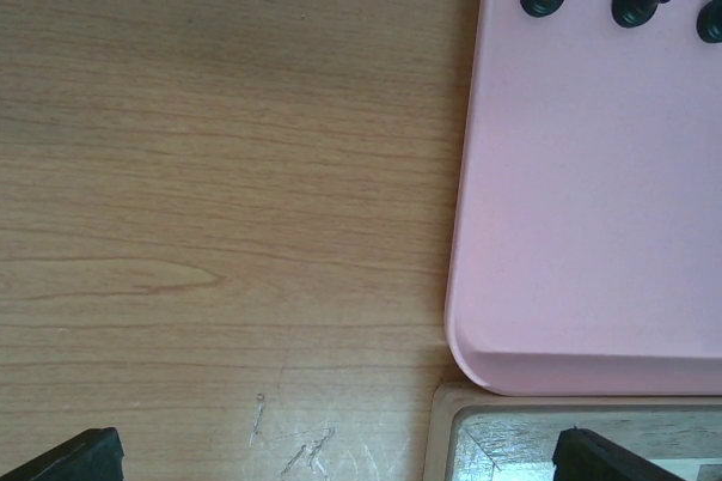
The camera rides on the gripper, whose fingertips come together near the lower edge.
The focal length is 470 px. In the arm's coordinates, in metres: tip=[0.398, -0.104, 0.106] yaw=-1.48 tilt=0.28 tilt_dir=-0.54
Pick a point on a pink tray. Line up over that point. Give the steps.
Pink tray: at (585, 284)
Where the gripper would land: (300, 328)
Error right in the picture: about 0.120 m
Error up in the picture: about 0.014 m
Picture right, in the arm's axes = (cos(yaw), sin(yaw)) = (cos(-1.48), sin(-1.48)) = (0.091, -0.996)
Picture up, in the arm's axes = (-sin(yaw), cos(yaw)) = (0.996, 0.091)
Move = error right * picture right + error up * picture up = 0.120 * (0.091, -0.996) + 0.014 * (0.996, 0.091) = (0.025, -0.118) m
New position = tip + move = (0.398, -0.104) + (0.025, -0.118) = (0.423, -0.222) m
Length of the move = sqrt(0.025^2 + (-0.118)^2) = 0.121 m
Lined up before moving (within 0.02 m)? 0.121 >= 0.02, so no
